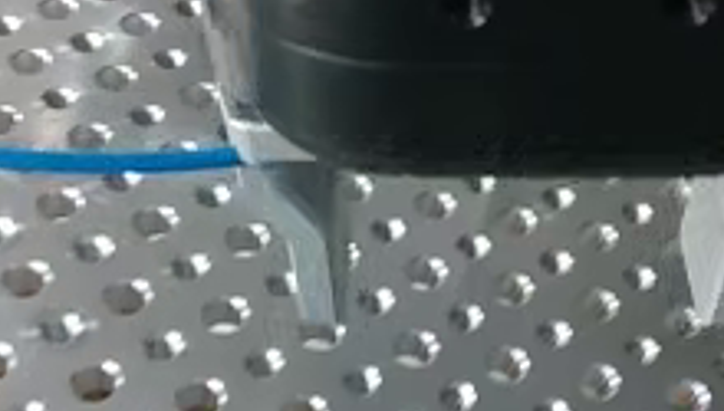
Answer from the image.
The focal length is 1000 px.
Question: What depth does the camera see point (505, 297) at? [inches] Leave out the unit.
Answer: 8.5

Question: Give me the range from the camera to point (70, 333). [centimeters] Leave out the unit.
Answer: 20.1

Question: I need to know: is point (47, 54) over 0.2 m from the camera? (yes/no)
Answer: Yes

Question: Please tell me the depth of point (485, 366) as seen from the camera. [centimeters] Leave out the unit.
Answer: 20.5

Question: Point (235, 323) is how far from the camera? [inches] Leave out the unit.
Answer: 8.1

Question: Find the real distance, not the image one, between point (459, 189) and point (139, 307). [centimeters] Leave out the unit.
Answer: 7.7

